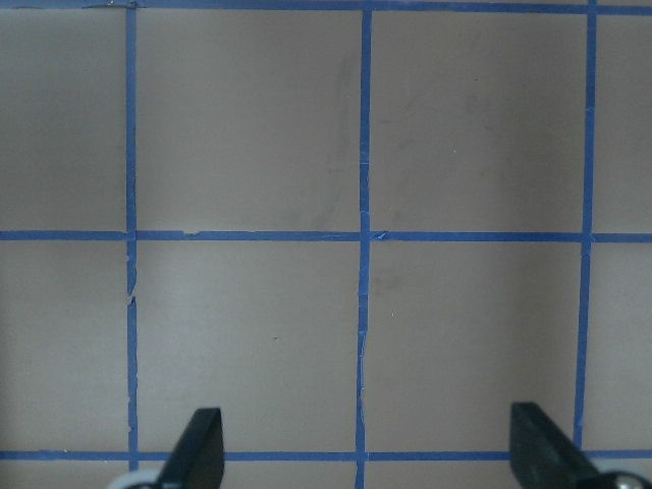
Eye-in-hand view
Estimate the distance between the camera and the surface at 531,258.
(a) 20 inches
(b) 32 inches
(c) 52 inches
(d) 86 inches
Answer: (a) 20 inches
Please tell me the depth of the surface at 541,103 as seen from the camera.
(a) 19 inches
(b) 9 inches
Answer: (a) 19 inches
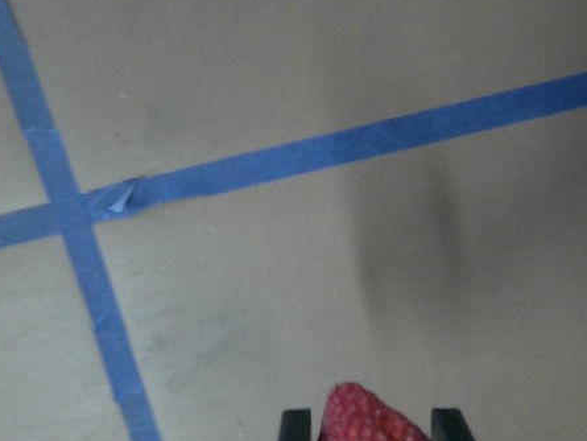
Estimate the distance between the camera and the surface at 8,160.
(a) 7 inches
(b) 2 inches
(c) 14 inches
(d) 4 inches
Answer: (a) 7 inches
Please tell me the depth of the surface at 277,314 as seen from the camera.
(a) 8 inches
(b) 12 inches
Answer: (a) 8 inches
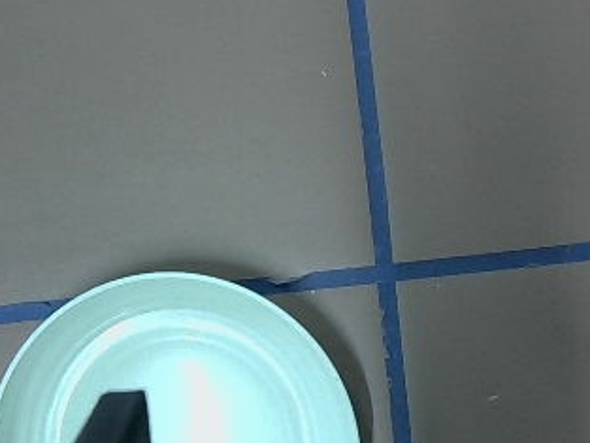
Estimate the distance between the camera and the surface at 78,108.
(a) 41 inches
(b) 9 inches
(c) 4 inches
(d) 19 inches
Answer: (d) 19 inches
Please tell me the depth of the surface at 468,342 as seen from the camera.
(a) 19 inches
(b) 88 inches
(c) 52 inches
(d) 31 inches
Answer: (a) 19 inches
